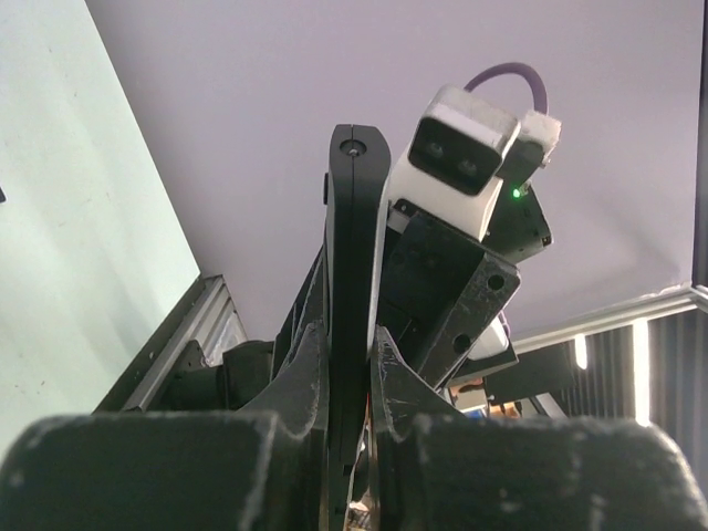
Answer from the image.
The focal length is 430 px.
Which is closest to the camera between the remote control at column 352, row 243 and point column 310, row 262?
The closer one is the remote control at column 352, row 243.
Of point column 630, row 333 and point column 556, row 324, which has the smaller depth?
The closer one is point column 556, row 324.
Do you think point column 673, row 146 or point column 246, row 344 is closer to the camera?
The closer one is point column 246, row 344.
Would you say point column 37, row 212 is behind point column 272, row 394, depth-wise, from the camera's view? Return a boolean.
True
